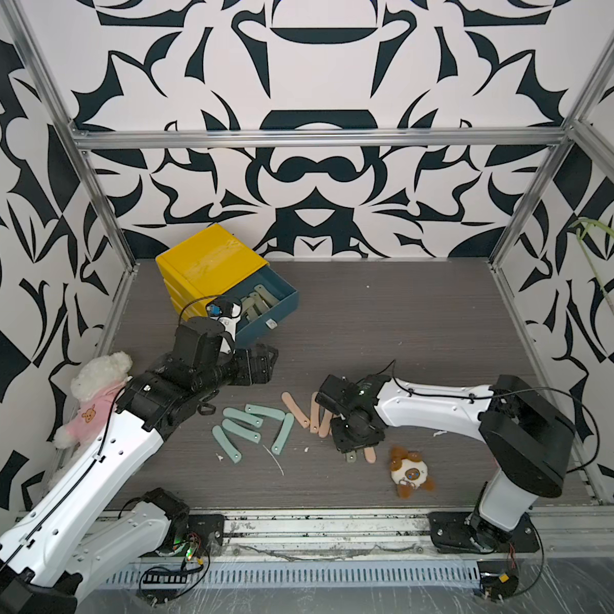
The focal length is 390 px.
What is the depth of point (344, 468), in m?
0.84
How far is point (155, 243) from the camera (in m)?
1.21
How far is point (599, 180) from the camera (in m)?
0.85
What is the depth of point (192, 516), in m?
0.77
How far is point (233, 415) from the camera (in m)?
0.91
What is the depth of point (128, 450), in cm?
45.8
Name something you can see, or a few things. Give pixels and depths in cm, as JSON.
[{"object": "mint folding knife", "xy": [229, 413], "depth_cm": 90.7}, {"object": "mint folding knife", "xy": [235, 456], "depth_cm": 84.7}, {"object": "mint folding knife", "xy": [282, 434], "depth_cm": 87.9}, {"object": "brown white plush puppy", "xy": [409, 469], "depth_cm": 80.4}, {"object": "mint folding knife top", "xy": [278, 415], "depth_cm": 90.8}]
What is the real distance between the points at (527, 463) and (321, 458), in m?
0.48
